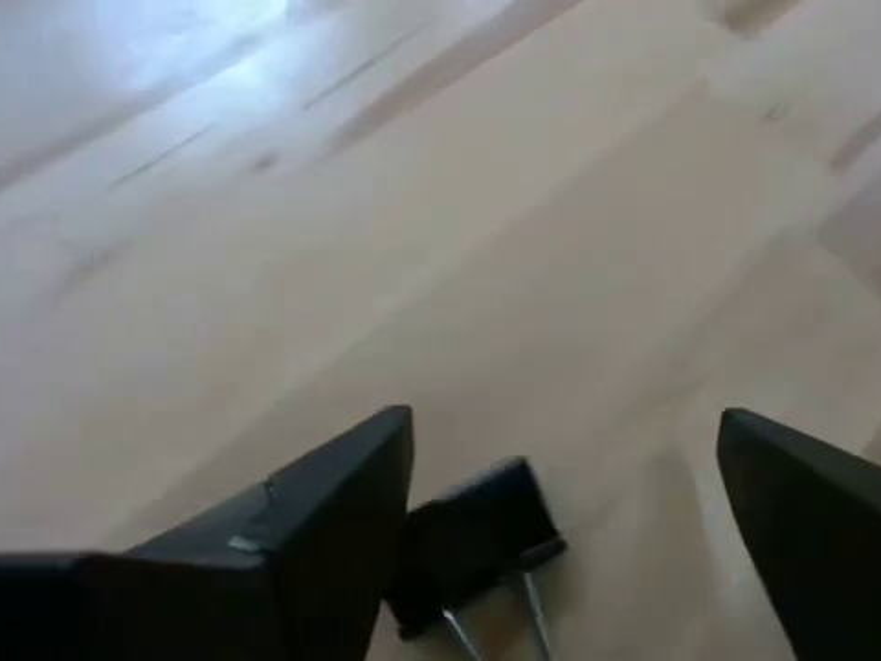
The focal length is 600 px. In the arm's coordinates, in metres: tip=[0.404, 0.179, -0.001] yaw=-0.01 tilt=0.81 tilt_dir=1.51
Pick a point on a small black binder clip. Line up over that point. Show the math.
Small black binder clip: at (474, 540)
Where the gripper would land: (571, 453)
Offset right in the image ≈ -0.018 m
Offset up in the image ≈ -0.017 m
Image right, in the arm's axes = (cos(yaw), sin(yaw)) = (cos(-0.01), sin(-0.01)) = (1.000, -0.010)
Image up, in the arm's axes = (-sin(yaw), cos(yaw)) = (0.010, 1.000)
Move = offset right · image right + offset up · image up = -0.018 · (1.000, -0.010) + (-0.017) · (0.010, 1.000) = (-0.018, -0.017) m
Target = tip + move = (0.404, 0.179) + (-0.018, -0.017) = (0.386, 0.162) m
Length of the move = √((-0.018)² + (-0.017)²) = 0.025 m
Lined up before moving (within 0.02 m)? 0.025 ≥ 0.02, so no
